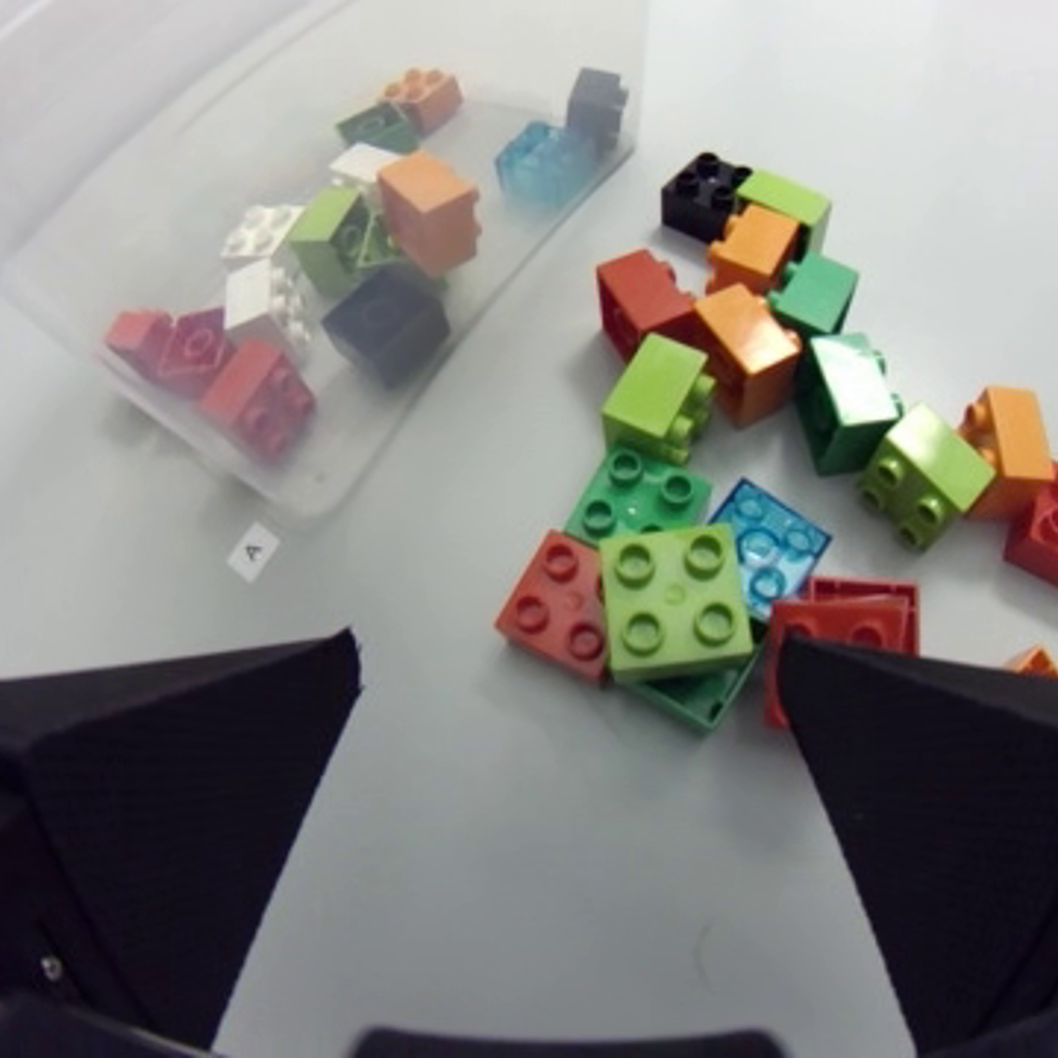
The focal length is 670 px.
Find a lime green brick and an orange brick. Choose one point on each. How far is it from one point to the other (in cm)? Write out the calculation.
Lime green brick: at (668, 571), depth: about 14.8 cm
Orange brick: at (1000, 427), depth: about 16.5 cm
Offset in the image plane: about 11.0 cm
Depth offset = 16.5 - 14.8 = 1.7 cm
Total distance = sqrt(offset in the image plane^2 + depth offset^2) = sqrt(11.0^2 + 1.7^2) = 11.1 cm
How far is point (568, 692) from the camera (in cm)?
18.0
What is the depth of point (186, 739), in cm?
5.6
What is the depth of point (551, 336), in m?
0.23
